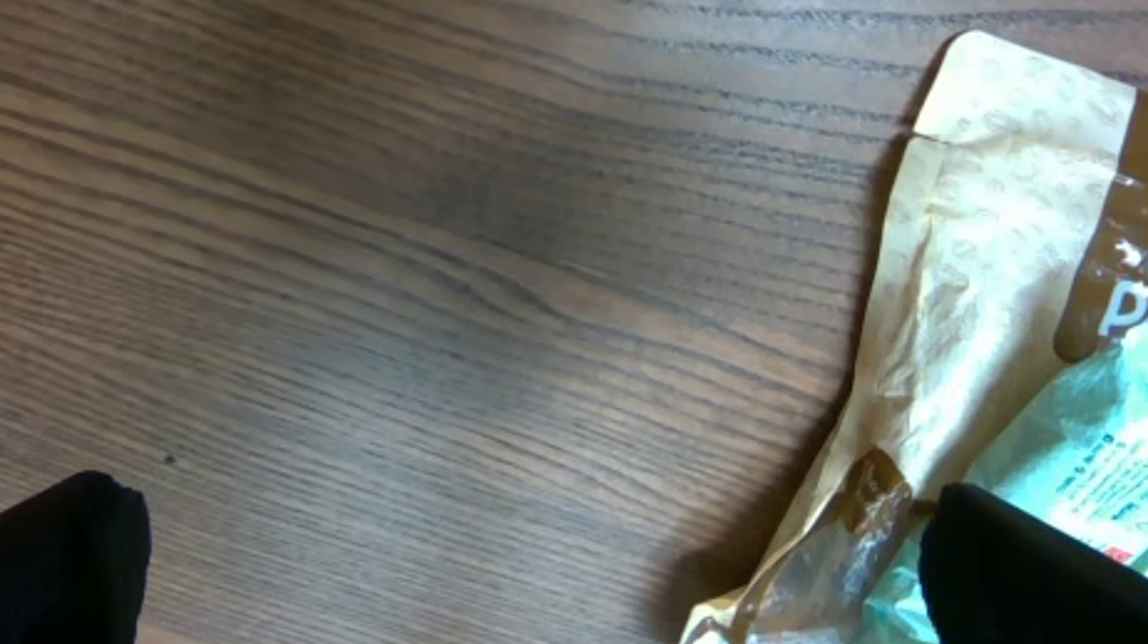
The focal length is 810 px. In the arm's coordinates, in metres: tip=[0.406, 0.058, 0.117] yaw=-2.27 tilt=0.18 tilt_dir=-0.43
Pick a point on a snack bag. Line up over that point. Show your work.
Snack bag: pixel (1092, 220)
Spot straight below the gripper: (542, 235)
Gap right in the picture ≈ 0.129 m
Gap up in the picture ≈ 0.012 m
Picture right, in the arm's axes = (cos(yaw), sin(yaw)) = (cos(-2.27), sin(-2.27)) = (-0.644, -0.765)
Picture up, in the arm's axes = (-sin(yaw), cos(yaw)) = (0.765, -0.644)
Move = gap right * picture right + gap up * picture up = 0.129 * (-0.644, -0.765) + 0.012 * (0.765, -0.644) = (-0.074, -0.106) m
New position = tip + move = (0.406, 0.058) + (-0.074, -0.106) = (0.332, -0.048) m
Length of the move = sqrt((-0.074)^2 + (-0.106)^2) = 0.129 m
Lined up before the move (within 0.02 m)? 0.129 >= 0.02, so no
